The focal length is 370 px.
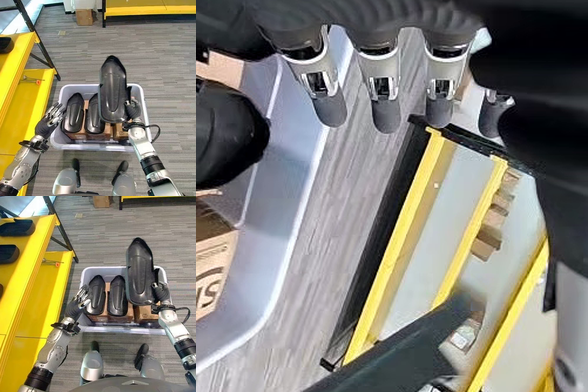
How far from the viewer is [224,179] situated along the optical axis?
50.8 cm

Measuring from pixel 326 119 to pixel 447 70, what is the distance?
64mm

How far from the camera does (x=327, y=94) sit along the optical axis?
165 mm

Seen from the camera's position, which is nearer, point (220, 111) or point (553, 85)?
point (553, 85)

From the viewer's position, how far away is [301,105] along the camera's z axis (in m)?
0.530

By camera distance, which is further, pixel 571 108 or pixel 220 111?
pixel 220 111

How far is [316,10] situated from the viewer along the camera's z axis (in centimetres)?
9.2

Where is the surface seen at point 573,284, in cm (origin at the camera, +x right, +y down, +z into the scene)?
(3.4, 1.6, 6.7)

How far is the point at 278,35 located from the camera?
111 millimetres

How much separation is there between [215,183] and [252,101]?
0.123 meters

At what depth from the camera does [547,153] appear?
6.0 centimetres

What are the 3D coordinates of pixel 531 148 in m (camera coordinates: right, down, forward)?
(0.024, -0.008, 0.064)

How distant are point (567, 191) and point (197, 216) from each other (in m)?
0.522

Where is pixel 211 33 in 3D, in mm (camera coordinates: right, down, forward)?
(-205, -186, 432)

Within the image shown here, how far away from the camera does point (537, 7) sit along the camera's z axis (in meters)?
0.053

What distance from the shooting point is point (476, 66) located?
0.070 metres

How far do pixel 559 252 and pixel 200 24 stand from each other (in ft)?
1.532

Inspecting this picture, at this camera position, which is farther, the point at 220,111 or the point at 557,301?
the point at 220,111

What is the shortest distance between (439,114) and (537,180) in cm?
12.7

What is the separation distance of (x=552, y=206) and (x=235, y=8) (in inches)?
19.33

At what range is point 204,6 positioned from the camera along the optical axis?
409 millimetres
